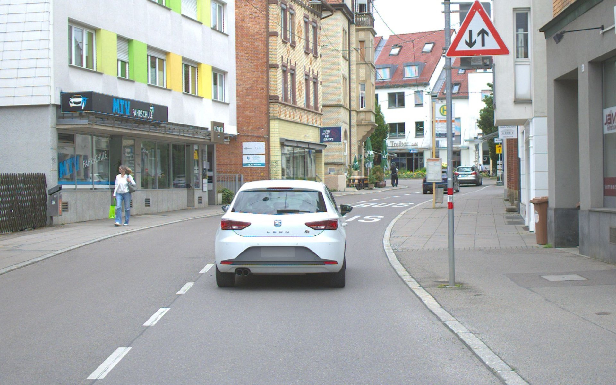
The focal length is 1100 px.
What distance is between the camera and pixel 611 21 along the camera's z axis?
1701cm

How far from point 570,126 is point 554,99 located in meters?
4.58

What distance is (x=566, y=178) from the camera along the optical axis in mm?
20567

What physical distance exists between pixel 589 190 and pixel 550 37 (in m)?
5.63

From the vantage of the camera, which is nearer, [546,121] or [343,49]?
[546,121]

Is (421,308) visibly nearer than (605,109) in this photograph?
Yes

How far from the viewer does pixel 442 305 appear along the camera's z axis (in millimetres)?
12905

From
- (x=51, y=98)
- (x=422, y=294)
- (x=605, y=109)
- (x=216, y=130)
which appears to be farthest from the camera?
(x=216, y=130)

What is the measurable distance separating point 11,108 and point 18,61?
1.36 metres

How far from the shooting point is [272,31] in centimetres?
5641

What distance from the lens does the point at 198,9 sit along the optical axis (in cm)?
4389

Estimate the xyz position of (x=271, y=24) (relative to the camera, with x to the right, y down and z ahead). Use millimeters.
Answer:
(-1776, -8372, 56457)

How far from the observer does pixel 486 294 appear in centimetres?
1355

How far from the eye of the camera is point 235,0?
48.2m

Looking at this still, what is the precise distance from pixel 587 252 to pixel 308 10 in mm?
42929

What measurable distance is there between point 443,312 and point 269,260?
2464mm

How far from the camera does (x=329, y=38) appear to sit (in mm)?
65670

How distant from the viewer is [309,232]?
13672 millimetres

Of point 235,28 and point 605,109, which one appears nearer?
point 605,109

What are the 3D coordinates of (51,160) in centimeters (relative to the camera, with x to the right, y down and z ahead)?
(-730, -80, 3158)

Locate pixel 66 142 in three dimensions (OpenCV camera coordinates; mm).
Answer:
(-6926, -1321, 31746)

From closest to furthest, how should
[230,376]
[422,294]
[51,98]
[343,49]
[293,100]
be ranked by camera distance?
[230,376] < [422,294] < [51,98] < [293,100] < [343,49]

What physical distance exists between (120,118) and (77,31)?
2879 millimetres
